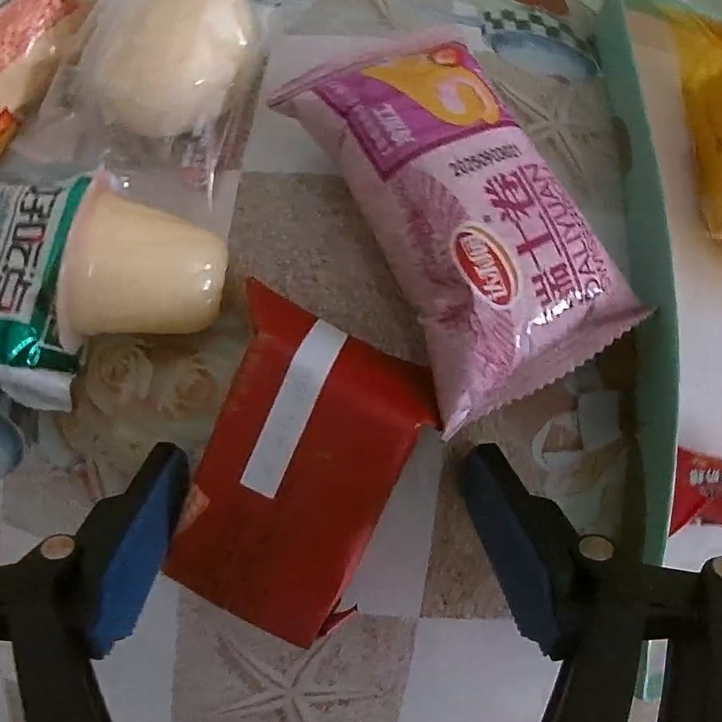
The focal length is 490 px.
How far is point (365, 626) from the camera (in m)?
0.11
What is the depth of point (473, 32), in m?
0.15
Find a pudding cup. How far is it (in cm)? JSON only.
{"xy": [138, 260], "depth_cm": 10.6}
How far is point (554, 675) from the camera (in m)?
0.10
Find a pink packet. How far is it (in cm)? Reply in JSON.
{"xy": [472, 229], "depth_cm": 9.9}
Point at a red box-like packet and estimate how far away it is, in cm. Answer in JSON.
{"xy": [304, 475], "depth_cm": 9.8}
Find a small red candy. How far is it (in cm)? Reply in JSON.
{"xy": [721, 490], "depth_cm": 9.7}
